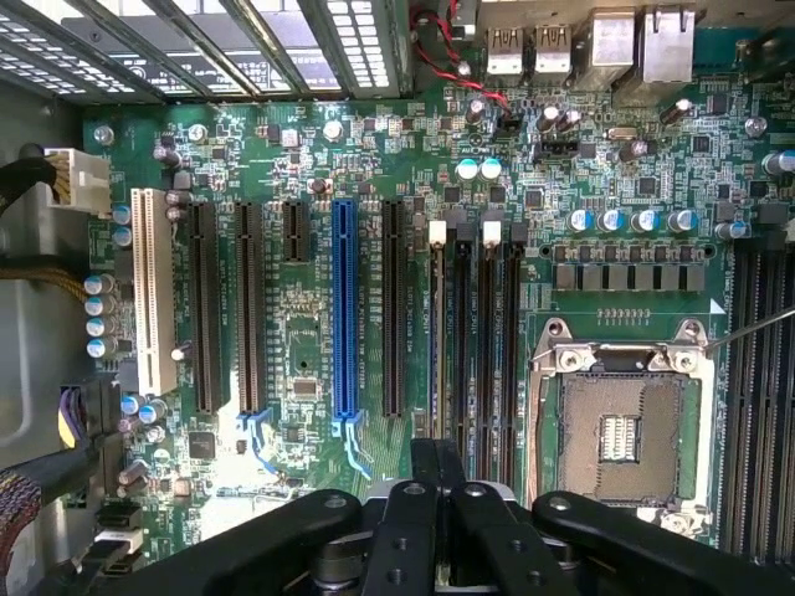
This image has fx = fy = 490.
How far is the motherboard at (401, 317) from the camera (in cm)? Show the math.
Actual size ≈ 27.1 cm
Edges: (90, 327), (732, 308)
Apparent size = √((732 − 90)² + (327 − 308)²) = 642 px
Distance from the camera = focal length × actual size ÷ apparent size = 490 × 27.1 ÷ 642 = 20.7 cm
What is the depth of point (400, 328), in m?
0.206
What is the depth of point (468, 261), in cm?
20.2
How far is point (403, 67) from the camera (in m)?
0.175
